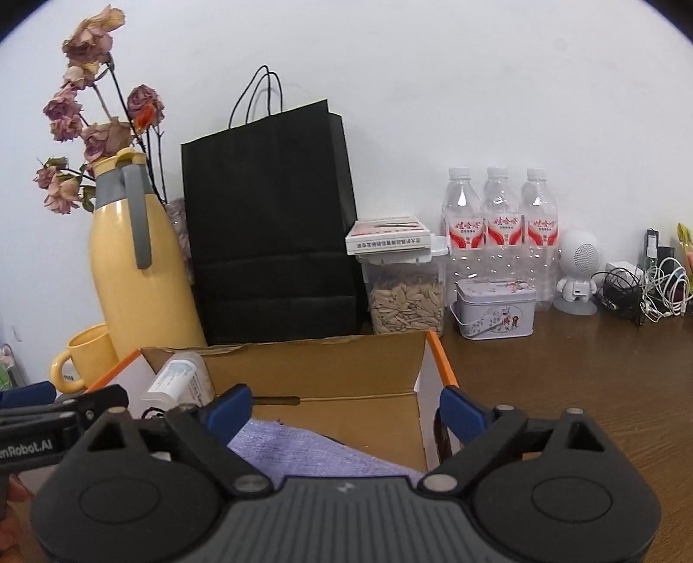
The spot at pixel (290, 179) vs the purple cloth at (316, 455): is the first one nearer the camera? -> no
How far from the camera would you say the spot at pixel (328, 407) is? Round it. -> 31 cm
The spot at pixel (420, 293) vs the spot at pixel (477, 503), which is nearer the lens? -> the spot at pixel (477, 503)
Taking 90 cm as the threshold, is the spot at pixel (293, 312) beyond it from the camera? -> no
